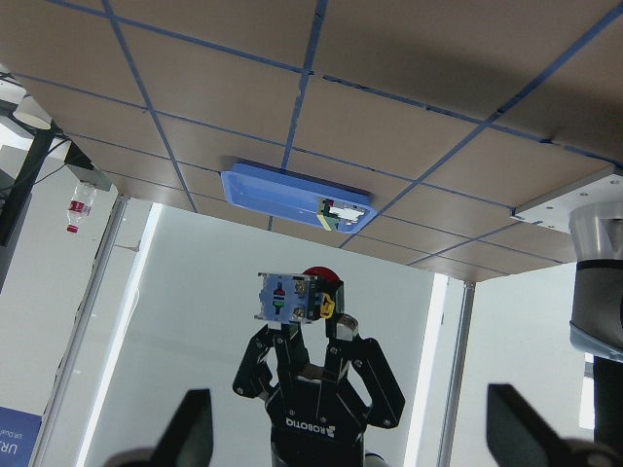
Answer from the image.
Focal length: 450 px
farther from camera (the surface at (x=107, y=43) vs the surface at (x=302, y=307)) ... the surface at (x=107, y=43)
